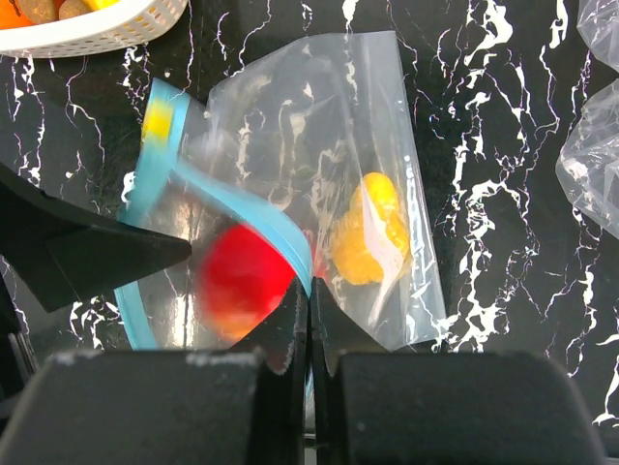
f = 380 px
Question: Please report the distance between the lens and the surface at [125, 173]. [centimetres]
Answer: about 33.6 centimetres

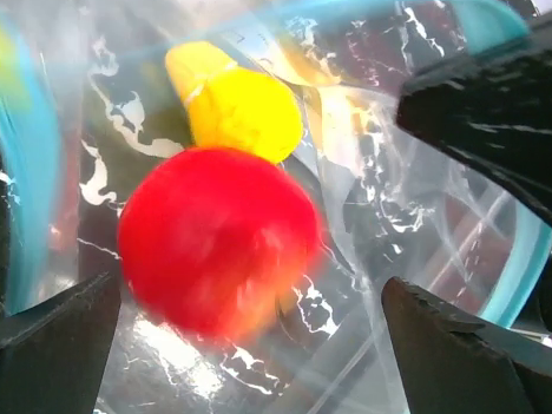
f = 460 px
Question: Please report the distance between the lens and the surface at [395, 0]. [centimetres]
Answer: about 37.6 centimetres

